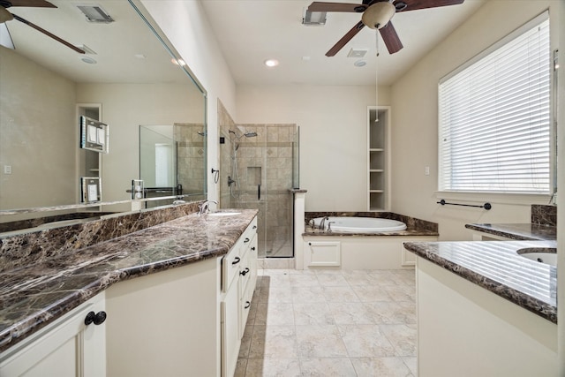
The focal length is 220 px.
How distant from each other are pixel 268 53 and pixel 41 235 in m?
2.93

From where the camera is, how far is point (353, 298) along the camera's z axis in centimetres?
219

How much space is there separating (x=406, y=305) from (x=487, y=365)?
66.3 inches

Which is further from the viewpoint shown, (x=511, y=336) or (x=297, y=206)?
(x=297, y=206)

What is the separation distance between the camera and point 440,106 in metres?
2.75

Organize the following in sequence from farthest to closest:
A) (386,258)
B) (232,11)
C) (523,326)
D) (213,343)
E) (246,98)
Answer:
1. (246,98)
2. (386,258)
3. (232,11)
4. (213,343)
5. (523,326)

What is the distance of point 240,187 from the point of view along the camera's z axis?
132 inches

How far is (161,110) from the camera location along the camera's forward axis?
1.44m

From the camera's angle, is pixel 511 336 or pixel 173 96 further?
pixel 173 96

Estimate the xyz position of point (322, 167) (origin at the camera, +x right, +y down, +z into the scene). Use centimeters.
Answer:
(70, -37, 388)

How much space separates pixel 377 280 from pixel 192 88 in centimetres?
279

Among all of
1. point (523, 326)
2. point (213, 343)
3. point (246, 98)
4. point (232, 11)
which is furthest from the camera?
point (246, 98)

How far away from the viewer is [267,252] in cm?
317

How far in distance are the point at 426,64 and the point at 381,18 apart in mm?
1715

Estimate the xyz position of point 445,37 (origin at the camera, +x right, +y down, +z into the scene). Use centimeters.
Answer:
(191, -177, 259)

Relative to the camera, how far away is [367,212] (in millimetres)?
3881

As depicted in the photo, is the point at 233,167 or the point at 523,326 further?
the point at 233,167

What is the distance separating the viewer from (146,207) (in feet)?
4.47

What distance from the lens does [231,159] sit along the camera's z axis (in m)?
3.18

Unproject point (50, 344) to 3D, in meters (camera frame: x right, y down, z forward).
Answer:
(-0.51, 0.34, 0.48)

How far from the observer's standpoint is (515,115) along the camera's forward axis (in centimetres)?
188

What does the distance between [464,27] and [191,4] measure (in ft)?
8.94

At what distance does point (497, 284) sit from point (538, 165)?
6.08 feet
